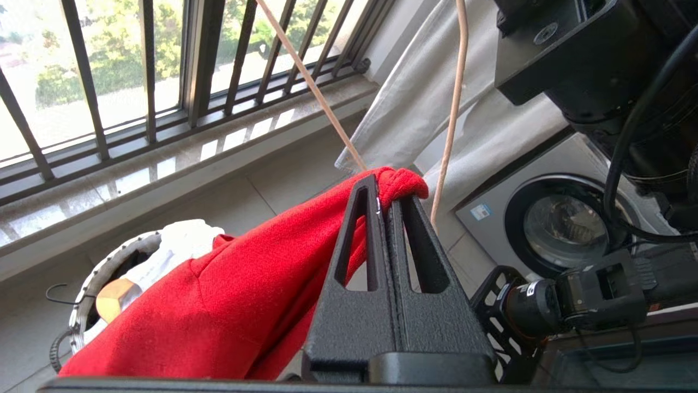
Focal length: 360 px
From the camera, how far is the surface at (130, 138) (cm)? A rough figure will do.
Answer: 105 cm
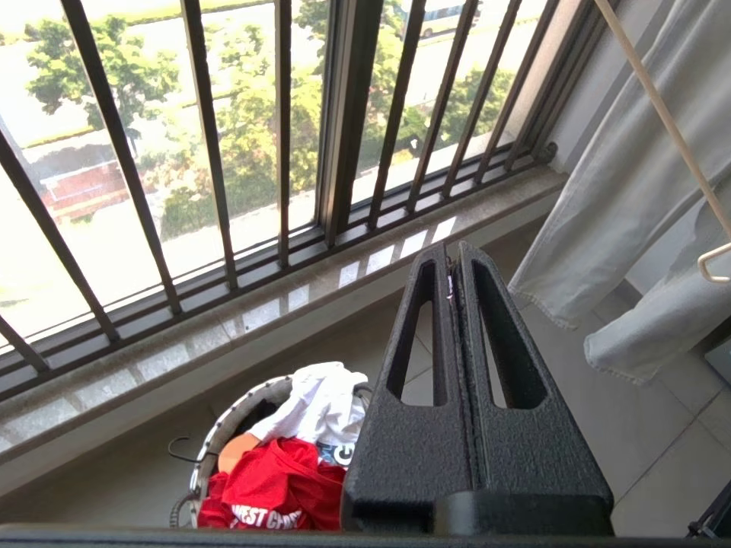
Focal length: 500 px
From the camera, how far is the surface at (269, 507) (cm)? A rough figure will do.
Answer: 84 cm
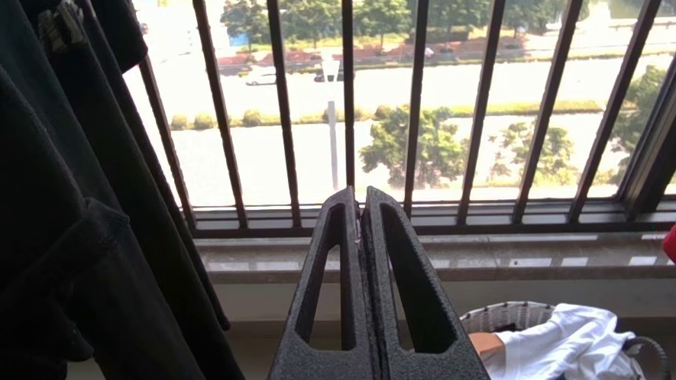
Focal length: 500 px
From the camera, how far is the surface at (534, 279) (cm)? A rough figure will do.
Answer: 121 cm
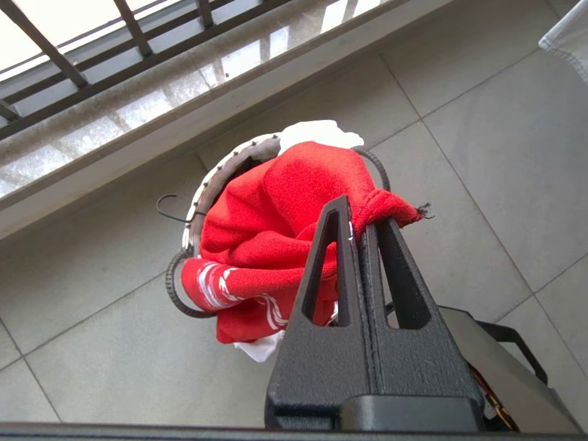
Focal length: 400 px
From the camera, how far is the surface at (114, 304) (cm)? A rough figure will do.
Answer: 107 cm
